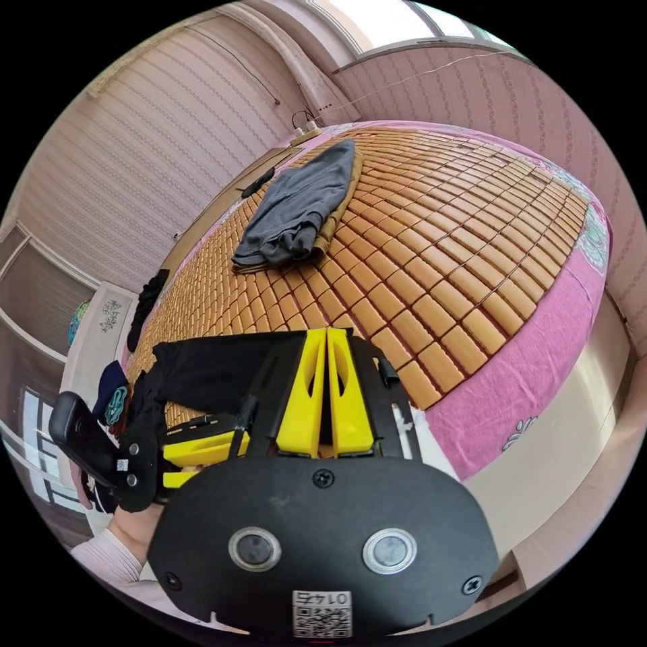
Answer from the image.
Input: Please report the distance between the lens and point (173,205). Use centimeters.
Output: From the lens, point (173,205) is about 125 centimeters away.
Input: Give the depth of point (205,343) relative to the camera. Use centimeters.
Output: From the viewpoint of this photo, point (205,343) is 35 centimeters away.
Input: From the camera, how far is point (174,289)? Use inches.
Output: In this image, the depth of point (174,289) is roughly 28 inches.
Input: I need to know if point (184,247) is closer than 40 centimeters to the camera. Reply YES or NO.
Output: NO
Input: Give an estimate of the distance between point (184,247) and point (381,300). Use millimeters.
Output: Measured in 3D, the distance from point (184,247) to point (381,300) is 1431 millimeters.
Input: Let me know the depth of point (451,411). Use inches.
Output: Point (451,411) is at a depth of 5 inches.
